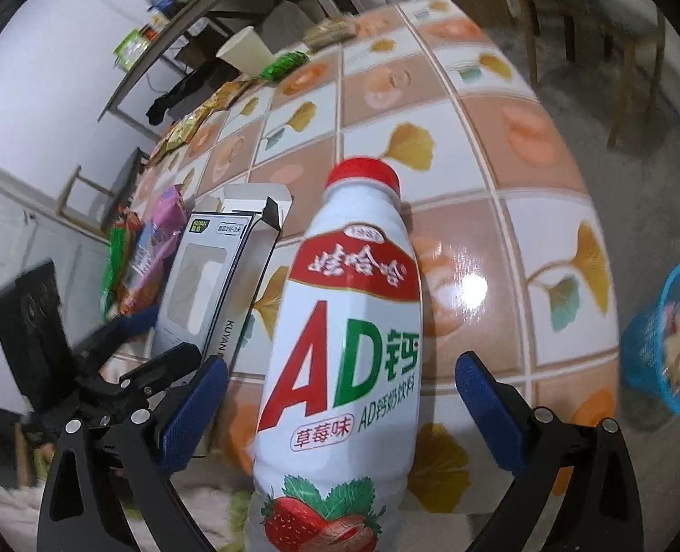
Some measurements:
<question>Is pixel column 479, row 141 nearer the camera than pixel column 312, row 116 is? Write 1 for yes and 0 for no.</question>
<answer>1</answer>
<question>i need the depth for pixel column 374, row 210
Use inches.</question>
<answer>~4.7 inches</answer>
<question>Work out which of pixel column 181, row 447 and pixel column 177, row 182 is closer to the camera.</question>
<answer>pixel column 181, row 447</answer>
<question>What's the as-the-crow-flies distance from pixel column 181, row 447 to pixel column 261, row 499? Use inches.</question>
<answer>~1.5 inches</answer>
<question>Let me check the distance from pixel column 177, row 182 to pixel column 208, row 284. Use inches.</question>
<answer>~11.1 inches</answer>
<question>Which is farther from the spot the photo was taken from, pixel column 261, row 499 or pixel column 208, row 284?</question>
<answer>pixel column 208, row 284</answer>
<question>What is the distance between pixel column 312, row 116 and pixel column 374, row 210, measured point to point? Use inches.</question>
<answer>~7.3 inches</answer>
